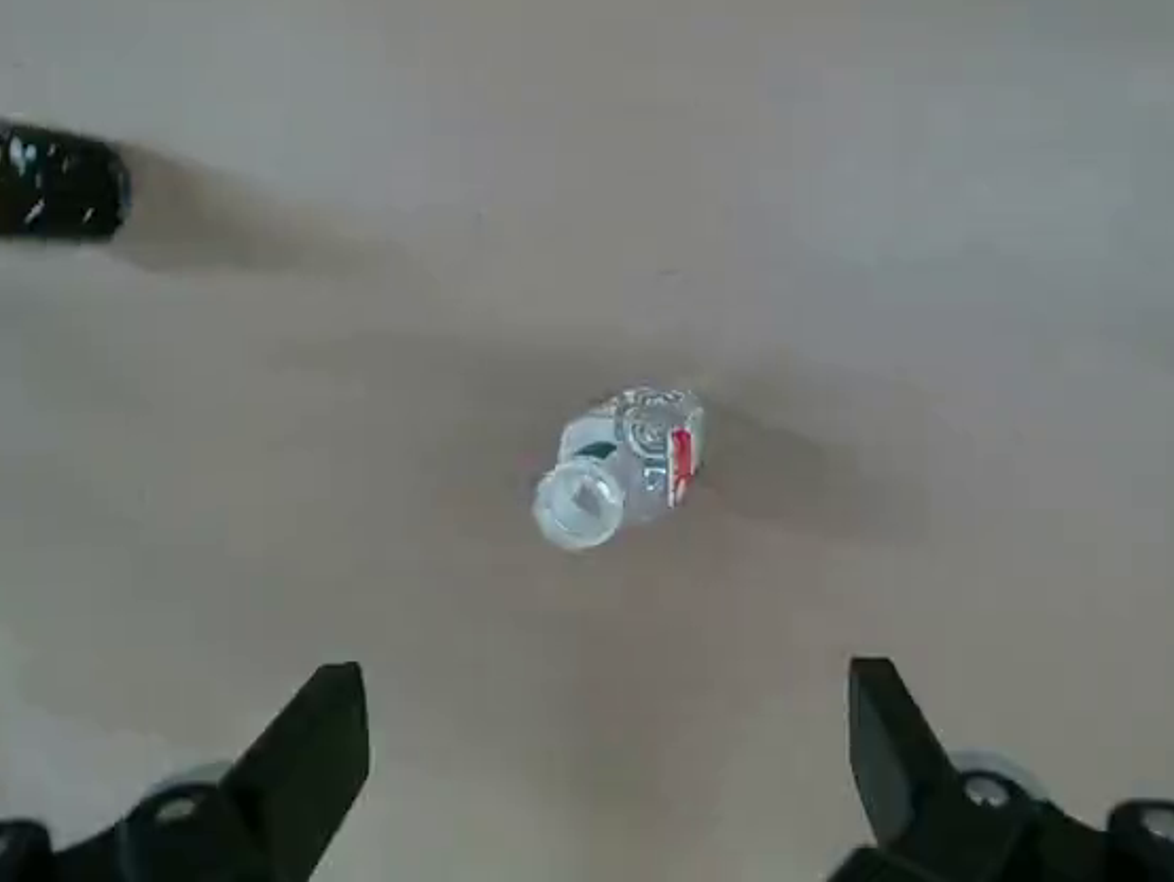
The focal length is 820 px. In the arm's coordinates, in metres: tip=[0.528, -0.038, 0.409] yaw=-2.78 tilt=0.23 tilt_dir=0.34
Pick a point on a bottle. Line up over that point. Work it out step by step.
Bottle: at (630, 456)
Where the gripper would land: (788, 391)
Offset right in the picture ≈ -0.060 m
Offset up in the picture ≈ -0.008 m
Picture right, in the arm's axes = (cos(yaw), sin(yaw)) = (cos(-2.78), sin(-2.78)) = (-0.935, -0.354)
Picture up, in the arm's axes = (-sin(yaw), cos(yaw)) = (0.354, -0.935)
Move = offset right × picture right + offset up × picture up = -0.060 × (-0.935, -0.354) + (-0.008) × (0.354, -0.935) = (0.053, 0.029) m
New position = tip + move = (0.528, -0.038) + (0.053, 0.029) = (0.581, -0.009) m
Length of the move = √(0.053² + 0.029²) = 0.060 m
Lined up already (within 0.02 m)? 0.060 ≥ 0.02, so no
